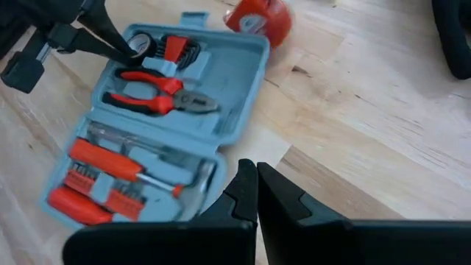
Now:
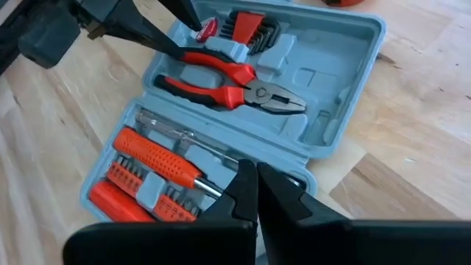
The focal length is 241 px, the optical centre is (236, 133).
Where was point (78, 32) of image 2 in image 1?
[43, 68]
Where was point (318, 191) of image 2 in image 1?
hidden
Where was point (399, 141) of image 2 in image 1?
[313, 133]
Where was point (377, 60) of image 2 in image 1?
[294, 72]
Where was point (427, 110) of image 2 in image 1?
[331, 108]
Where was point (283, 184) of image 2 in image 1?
on the gripper
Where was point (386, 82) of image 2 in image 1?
[302, 88]
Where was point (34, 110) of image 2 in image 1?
out of view
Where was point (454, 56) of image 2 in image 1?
[346, 65]
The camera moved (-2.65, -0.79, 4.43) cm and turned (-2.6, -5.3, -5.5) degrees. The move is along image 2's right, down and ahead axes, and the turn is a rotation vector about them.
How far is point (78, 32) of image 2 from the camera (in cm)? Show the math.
Match in image 1: (43, 68)
Lens distortion: small
Corrected for the turn = (43, 68) rotated by (2.6, 5.3, 5.5) degrees = (82, 44)
Parallax in y = 44 - 32 = 12 px
Pixels from centre = 44 - 133 = -89 px
Depth = (focal length · move down - pixels from centre · move ahead) / parallax = (241 · (-0.79) - (-89) · 4.43) / 12 = (-190.39 - (-394.27)) / 12 = 203.88 / 12 = 17.0 cm
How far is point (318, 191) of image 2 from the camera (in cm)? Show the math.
Match in image 1: hidden, so can't triangulate
Estimated depth ≈ 18.5 cm
